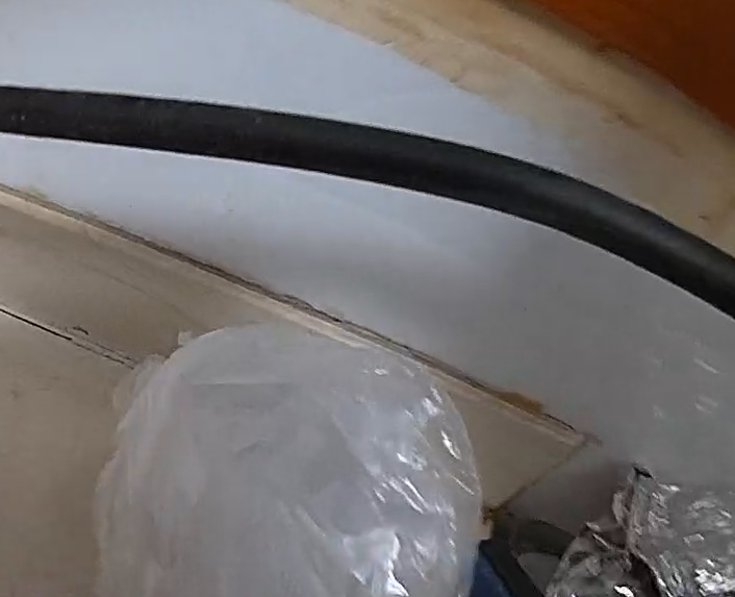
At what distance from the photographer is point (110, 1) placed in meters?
0.081

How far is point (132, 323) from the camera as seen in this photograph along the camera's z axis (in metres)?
0.129

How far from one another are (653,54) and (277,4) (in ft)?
0.159

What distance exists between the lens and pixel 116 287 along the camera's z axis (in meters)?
0.123

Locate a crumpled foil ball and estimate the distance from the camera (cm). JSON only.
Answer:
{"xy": [676, 573], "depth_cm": 10.8}

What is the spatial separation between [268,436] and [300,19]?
0.055 meters

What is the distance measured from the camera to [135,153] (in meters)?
0.102

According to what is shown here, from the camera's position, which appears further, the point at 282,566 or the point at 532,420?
the point at 532,420

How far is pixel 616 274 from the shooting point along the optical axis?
10.0 centimetres

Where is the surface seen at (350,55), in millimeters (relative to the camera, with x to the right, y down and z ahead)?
(-1, -33, 85)

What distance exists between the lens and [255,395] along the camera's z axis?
3.22 inches

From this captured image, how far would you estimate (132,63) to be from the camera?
90 millimetres

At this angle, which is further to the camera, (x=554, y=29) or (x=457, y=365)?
(x=457, y=365)

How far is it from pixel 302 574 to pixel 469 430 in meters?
0.063

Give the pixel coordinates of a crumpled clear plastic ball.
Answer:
(286, 505)

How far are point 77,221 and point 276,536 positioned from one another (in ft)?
0.241

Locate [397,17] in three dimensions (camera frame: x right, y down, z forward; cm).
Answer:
(0.5, -3.6, 7.8)

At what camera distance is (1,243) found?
0.394ft

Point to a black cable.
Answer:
(42, 114)

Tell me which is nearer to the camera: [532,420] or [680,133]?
[680,133]
